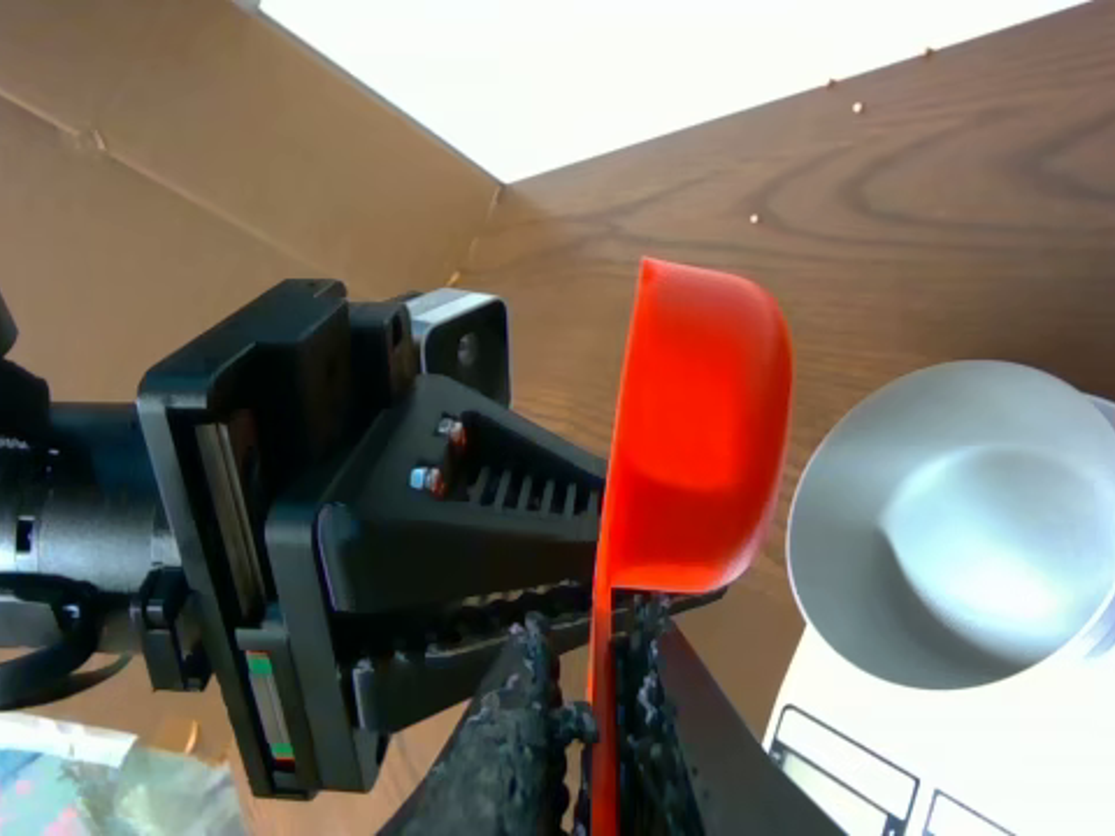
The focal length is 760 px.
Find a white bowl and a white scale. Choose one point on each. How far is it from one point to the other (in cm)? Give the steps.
White bowl: at (962, 512), depth ≈ 29.4 cm
White scale: at (1092, 746), depth ≈ 24.5 cm
Offset in the image plane ≈ 7.3 cm
Depth offset = 29.4 - 24.5 = 4.9 cm
Total distance = √(offset in the image plane² + depth offset²) = √(7.3² + 4.9²) = 8.8 cm
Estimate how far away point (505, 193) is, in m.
0.981
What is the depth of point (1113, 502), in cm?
25.2
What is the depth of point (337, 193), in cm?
89.9
